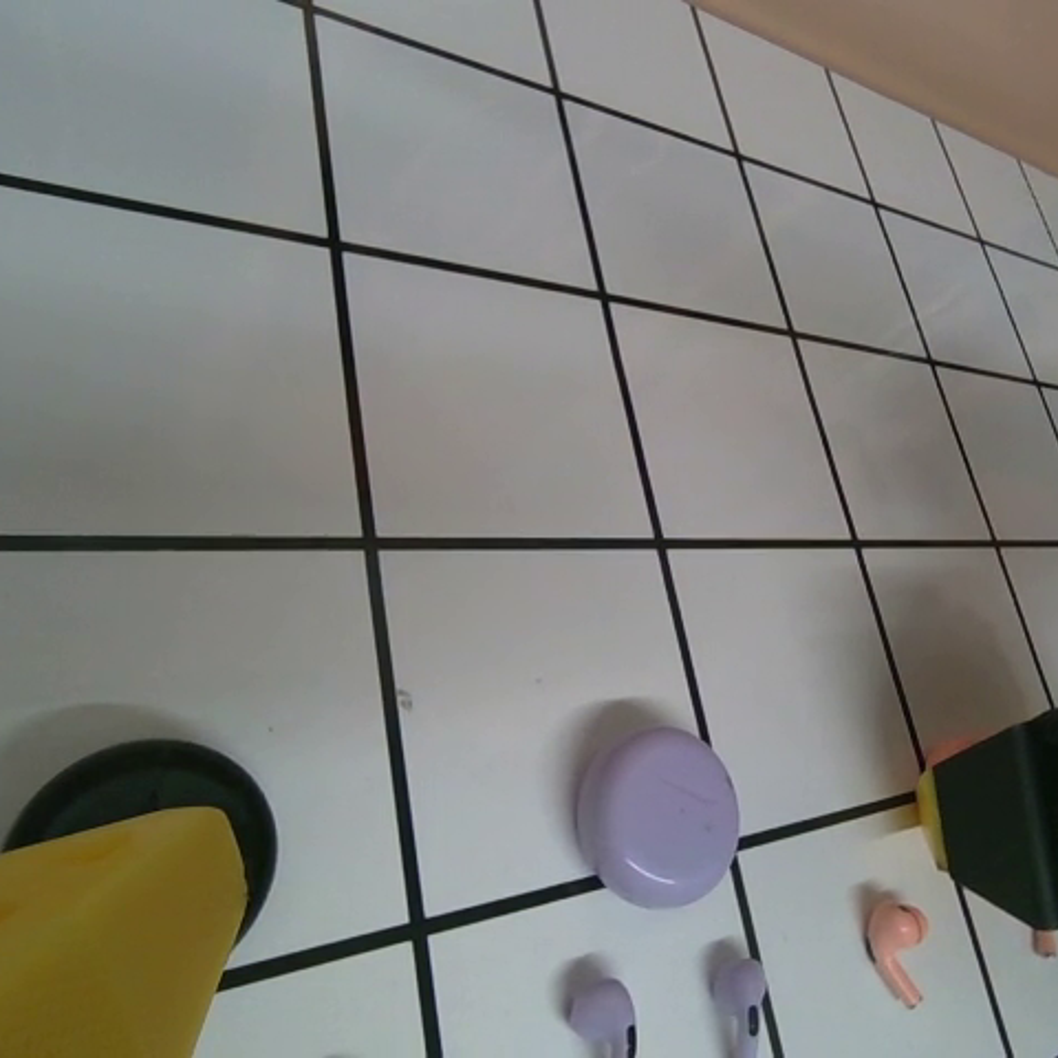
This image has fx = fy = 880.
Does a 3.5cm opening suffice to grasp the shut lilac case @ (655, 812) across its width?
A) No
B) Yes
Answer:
A
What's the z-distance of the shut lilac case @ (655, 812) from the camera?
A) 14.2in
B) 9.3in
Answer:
B
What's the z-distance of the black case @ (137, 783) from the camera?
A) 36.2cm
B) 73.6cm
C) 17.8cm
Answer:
C
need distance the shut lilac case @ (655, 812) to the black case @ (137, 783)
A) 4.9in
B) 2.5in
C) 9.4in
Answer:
A
